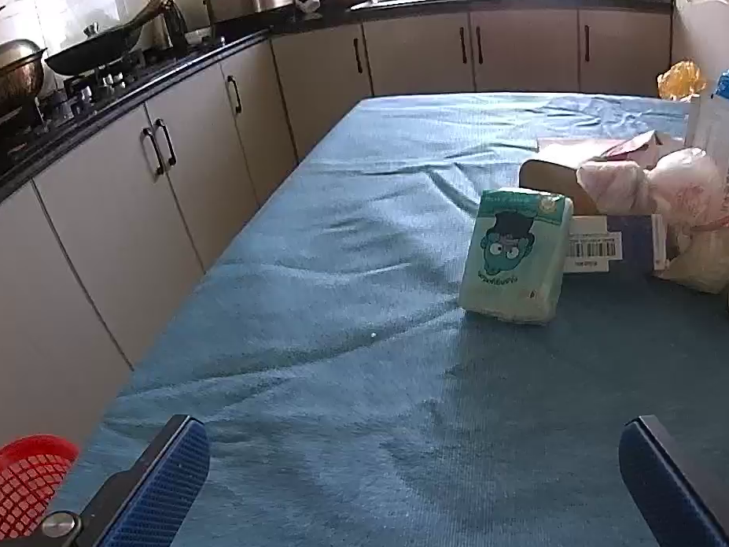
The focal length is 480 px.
Prompt: What's the grasp width for the green tissue pack, in cm? Answer in a sentence.
Response: The green tissue pack measures 5.7 centimeters across.

Prompt: Could you work out the distance between the green tissue pack @ (513, 257) and the blue table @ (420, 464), in cm? Answer in a sentence.
Response: The 3D distance between the green tissue pack and the blue table comes to 12.6 centimeters.

